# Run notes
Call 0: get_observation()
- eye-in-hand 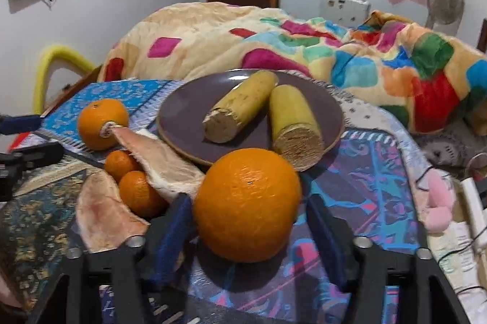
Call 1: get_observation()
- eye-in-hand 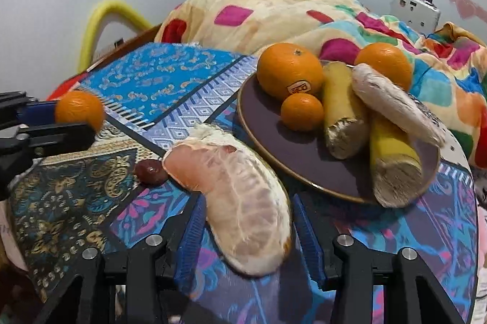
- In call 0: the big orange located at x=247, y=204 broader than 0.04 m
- yes
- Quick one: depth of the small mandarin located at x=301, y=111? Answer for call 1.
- 0.161 m
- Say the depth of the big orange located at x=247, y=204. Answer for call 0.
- 0.097 m
